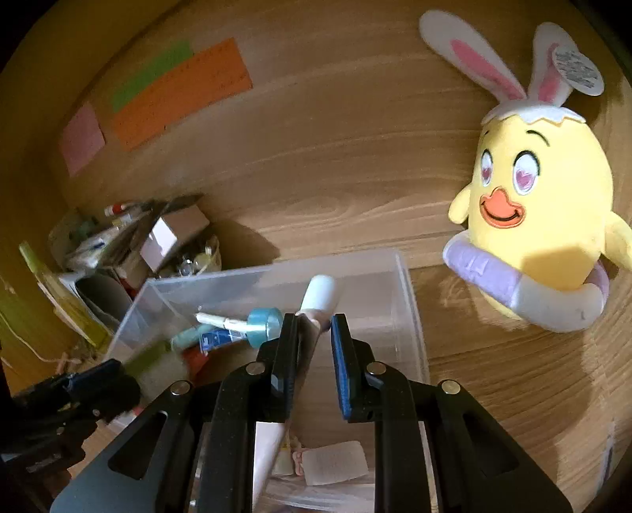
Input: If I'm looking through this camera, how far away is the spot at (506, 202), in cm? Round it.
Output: The spot at (506, 202) sits about 12cm away.
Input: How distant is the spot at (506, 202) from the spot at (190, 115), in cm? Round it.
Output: Roughly 31cm.
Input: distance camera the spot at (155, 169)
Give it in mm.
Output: The depth is 258mm.
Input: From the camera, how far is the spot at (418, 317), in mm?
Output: Estimated at 127mm.
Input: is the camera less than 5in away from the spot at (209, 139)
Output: No
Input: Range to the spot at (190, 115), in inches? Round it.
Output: I'd estimate 8in.
